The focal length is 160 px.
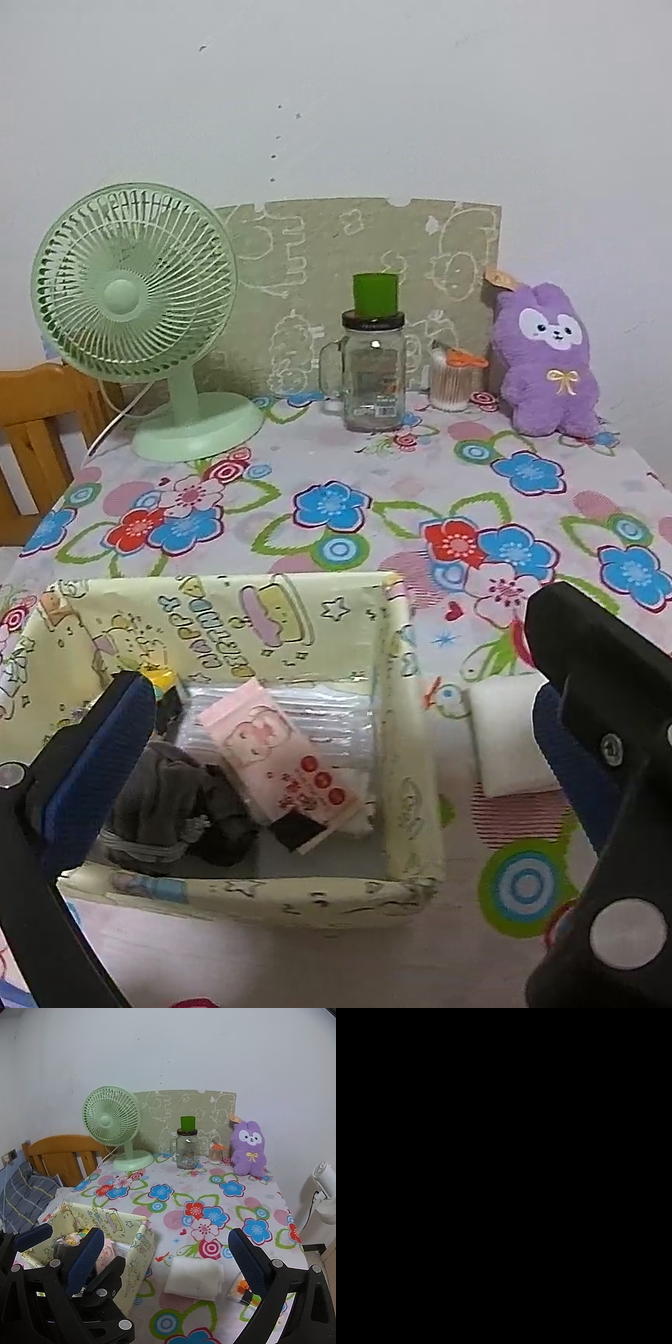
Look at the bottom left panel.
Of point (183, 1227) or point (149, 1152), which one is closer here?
point (183, 1227)

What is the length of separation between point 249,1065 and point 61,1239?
789mm

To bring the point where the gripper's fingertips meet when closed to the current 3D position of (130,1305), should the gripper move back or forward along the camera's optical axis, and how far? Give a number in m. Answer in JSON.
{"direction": "forward", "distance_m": 0.049}

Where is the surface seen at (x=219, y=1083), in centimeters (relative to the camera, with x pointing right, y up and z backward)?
(19.9, 36.0, -52.1)

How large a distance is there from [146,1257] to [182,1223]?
0.14m

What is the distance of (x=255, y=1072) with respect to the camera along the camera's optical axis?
45.5 cm

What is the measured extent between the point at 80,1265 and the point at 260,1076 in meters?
0.72

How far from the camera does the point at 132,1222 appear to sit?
0.25 meters

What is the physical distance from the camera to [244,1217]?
1.160 ft

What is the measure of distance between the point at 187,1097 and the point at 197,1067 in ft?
0.43

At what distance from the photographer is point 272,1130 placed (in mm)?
550

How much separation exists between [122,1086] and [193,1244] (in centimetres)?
66.8

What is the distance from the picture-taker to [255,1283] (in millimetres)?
62

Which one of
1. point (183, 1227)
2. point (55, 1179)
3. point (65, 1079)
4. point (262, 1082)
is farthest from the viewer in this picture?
point (55, 1179)

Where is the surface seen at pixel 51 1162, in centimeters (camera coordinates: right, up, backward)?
(-82.6, 11.0, -90.9)

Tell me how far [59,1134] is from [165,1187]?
80.3cm

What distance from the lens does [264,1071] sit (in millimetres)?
441

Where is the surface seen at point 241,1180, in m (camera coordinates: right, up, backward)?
(0.251, -0.012, -0.502)

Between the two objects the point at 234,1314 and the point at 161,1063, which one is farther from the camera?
the point at 161,1063

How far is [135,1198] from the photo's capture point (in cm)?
44.6

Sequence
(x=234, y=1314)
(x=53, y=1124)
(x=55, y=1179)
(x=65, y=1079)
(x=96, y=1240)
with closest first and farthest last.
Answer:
1. (x=96, y=1240)
2. (x=234, y=1314)
3. (x=65, y=1079)
4. (x=53, y=1124)
5. (x=55, y=1179)

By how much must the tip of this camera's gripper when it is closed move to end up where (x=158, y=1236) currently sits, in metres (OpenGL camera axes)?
(-0.021, -0.086, -0.201)

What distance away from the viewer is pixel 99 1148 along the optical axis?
0.75 m

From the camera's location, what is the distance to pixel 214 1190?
0.46 meters

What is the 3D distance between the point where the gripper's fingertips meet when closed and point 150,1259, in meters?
0.17

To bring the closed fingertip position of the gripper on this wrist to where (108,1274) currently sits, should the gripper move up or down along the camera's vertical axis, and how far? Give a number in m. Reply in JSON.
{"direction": "down", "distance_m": 0.023}

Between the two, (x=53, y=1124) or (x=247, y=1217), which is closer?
(x=247, y=1217)
